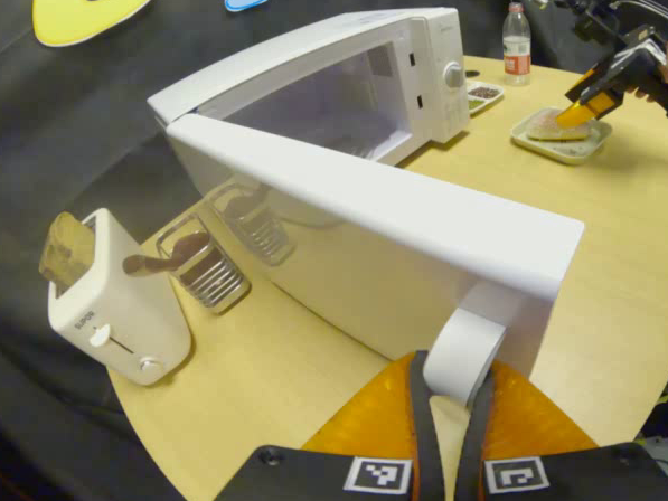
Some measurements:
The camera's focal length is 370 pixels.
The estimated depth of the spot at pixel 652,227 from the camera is 336 millimeters.
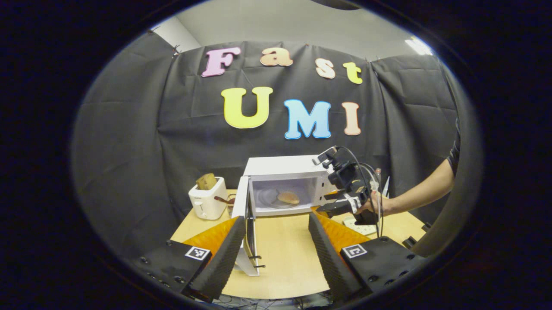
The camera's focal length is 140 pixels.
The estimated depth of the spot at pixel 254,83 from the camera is 812 millimeters.
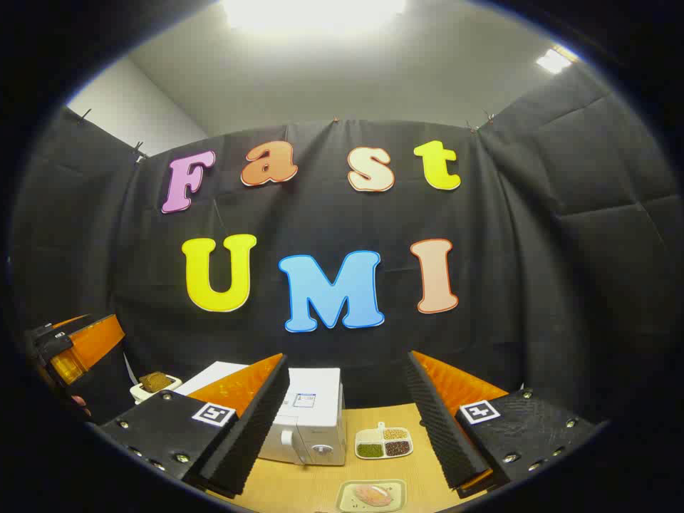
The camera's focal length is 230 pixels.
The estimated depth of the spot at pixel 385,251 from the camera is 758 millimeters.
